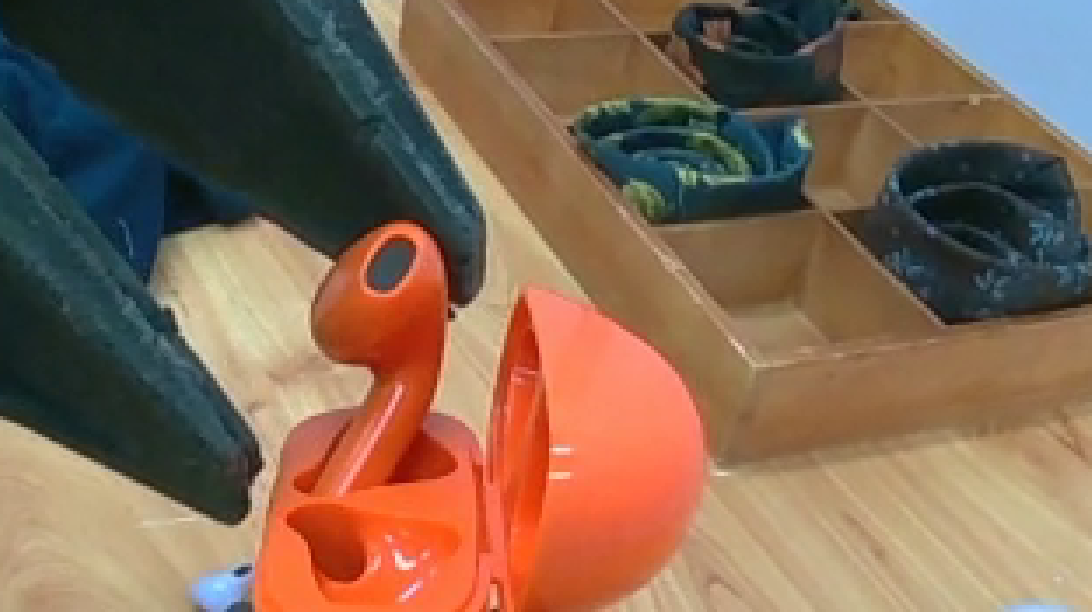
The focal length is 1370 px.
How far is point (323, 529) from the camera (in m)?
0.125
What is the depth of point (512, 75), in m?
0.631
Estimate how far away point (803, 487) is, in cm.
50.7
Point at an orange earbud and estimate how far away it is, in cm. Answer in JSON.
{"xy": [386, 299], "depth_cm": 12.8}
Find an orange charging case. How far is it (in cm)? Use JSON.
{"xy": [376, 585], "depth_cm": 11.7}
